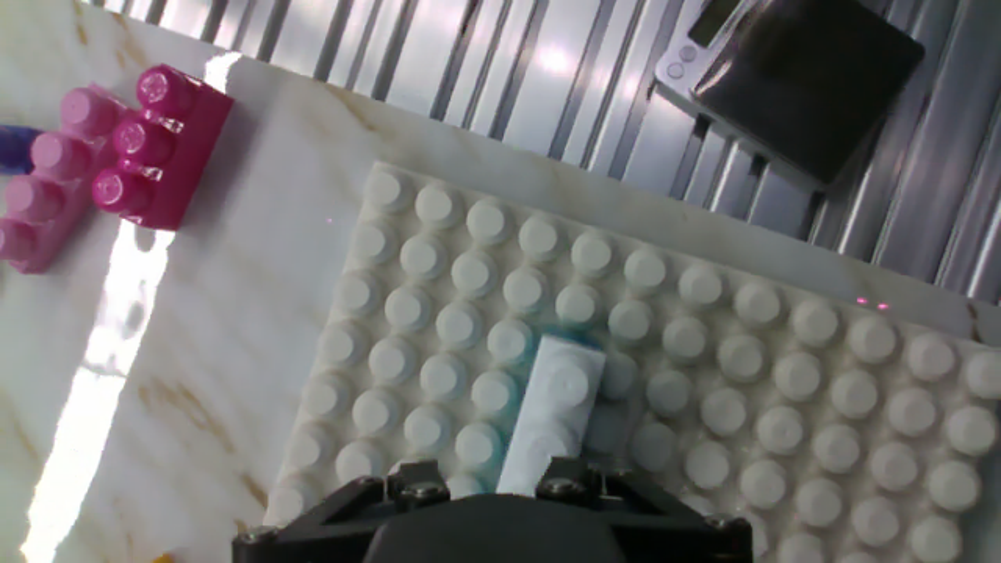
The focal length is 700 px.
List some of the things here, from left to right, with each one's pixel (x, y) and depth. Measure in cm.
1. magenta toy brick: [44, 205]; 43.4 cm
2. magenta toy brick: [163, 150]; 41.6 cm
3. white toy brick: [565, 376]; 30.4 cm
4. black electronic device: [804, 85]; 41.9 cm
5. white studded baseplate: [842, 432]; 39.7 cm

